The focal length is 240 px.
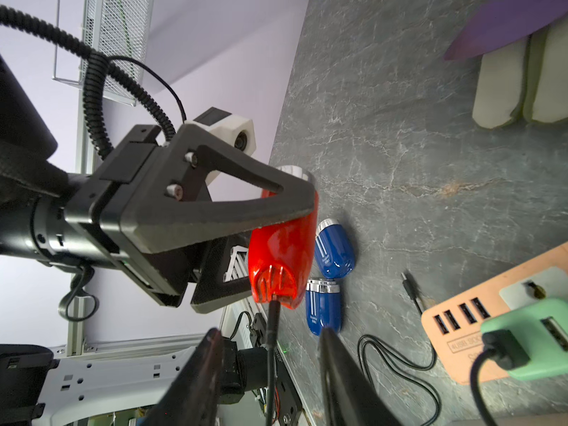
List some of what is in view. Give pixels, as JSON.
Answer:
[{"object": "black cable", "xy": [271, 379]}]

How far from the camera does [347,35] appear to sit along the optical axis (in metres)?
0.379

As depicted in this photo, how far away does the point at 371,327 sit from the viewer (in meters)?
0.288

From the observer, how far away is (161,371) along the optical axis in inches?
13.59

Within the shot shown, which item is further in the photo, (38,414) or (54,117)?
(54,117)

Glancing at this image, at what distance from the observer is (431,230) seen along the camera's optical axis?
0.792ft

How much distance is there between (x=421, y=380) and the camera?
9.29 inches

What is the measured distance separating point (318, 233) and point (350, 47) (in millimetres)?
272

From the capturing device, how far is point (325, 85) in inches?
16.44

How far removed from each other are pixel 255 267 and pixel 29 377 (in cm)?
36.8

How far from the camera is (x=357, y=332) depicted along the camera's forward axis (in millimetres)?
305

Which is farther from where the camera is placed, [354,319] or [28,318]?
[28,318]

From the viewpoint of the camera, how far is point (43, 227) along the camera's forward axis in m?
0.124

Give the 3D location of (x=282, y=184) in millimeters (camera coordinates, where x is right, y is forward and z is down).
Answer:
(-1, 120, -13)

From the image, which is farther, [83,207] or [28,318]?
[28,318]

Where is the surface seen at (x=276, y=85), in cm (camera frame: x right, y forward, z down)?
(-1.9, 58.4, -29.6)

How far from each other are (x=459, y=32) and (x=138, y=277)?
1.092 ft

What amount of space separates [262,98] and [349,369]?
598 mm
